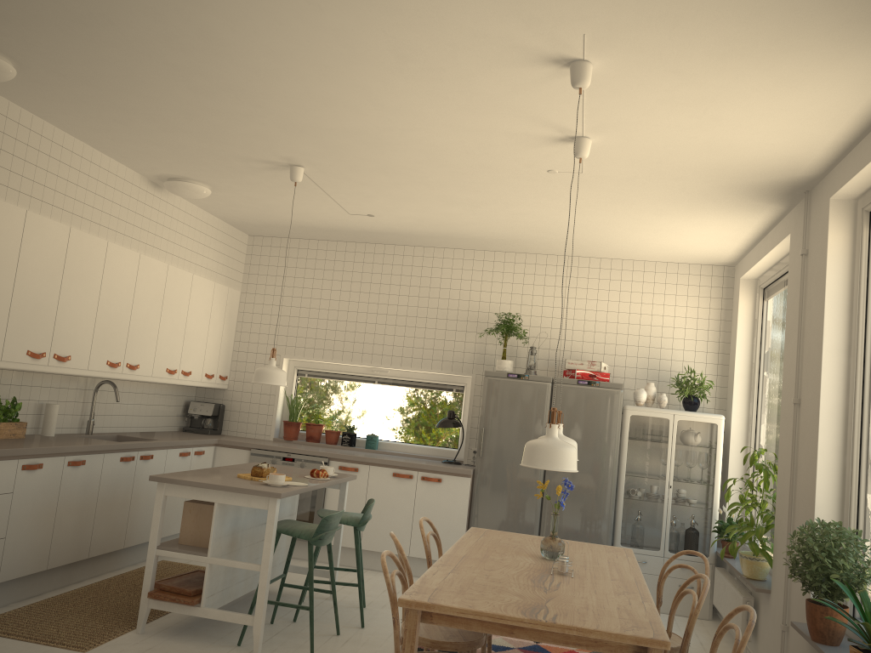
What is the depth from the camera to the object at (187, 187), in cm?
577.0
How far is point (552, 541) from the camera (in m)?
3.530
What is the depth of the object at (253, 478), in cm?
464.4
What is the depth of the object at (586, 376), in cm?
642.6
